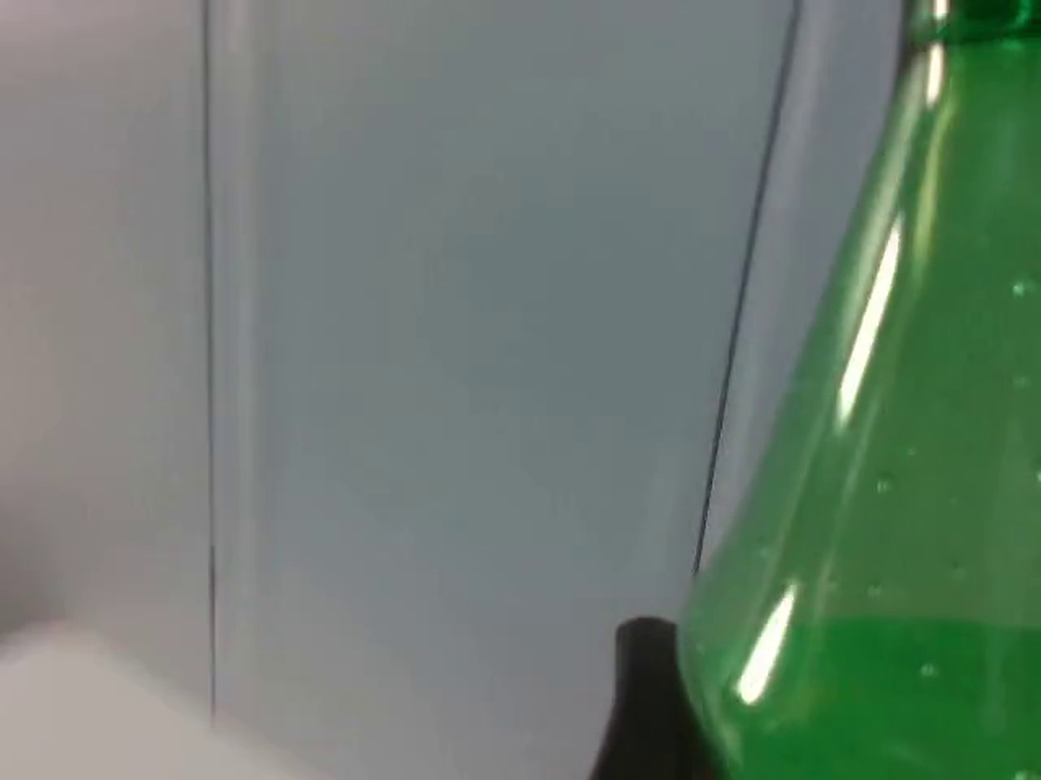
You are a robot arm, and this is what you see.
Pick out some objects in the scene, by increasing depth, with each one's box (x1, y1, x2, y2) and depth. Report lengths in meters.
1. gray cabinet: [703, 0, 904, 562], 0.456 m
2. gray cabinet: [213, 0, 792, 780], 0.588 m
3. gray cabinet: [0, 0, 210, 696], 0.860 m

